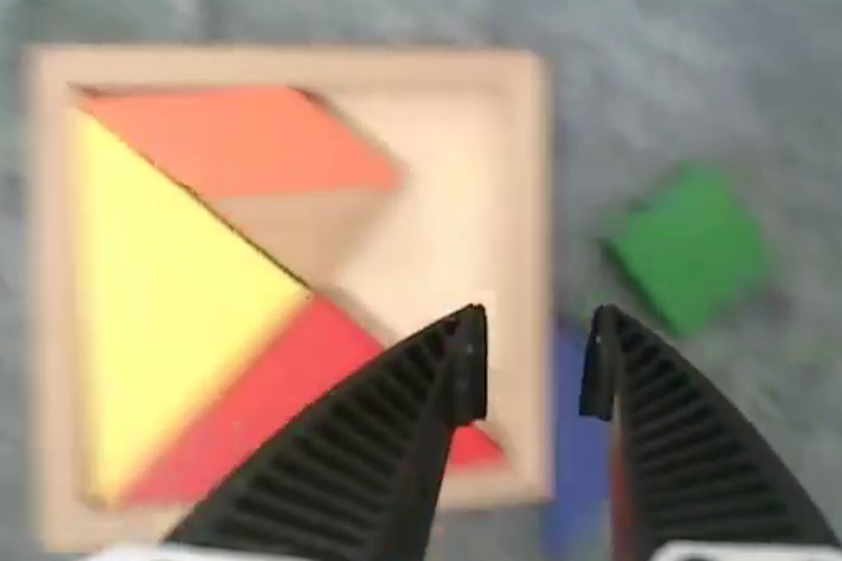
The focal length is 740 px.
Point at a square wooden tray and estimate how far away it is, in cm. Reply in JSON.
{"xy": [291, 66], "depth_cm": 19.6}
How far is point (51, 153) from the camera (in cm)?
18.5
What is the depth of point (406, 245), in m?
0.20
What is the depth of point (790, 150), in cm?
23.0
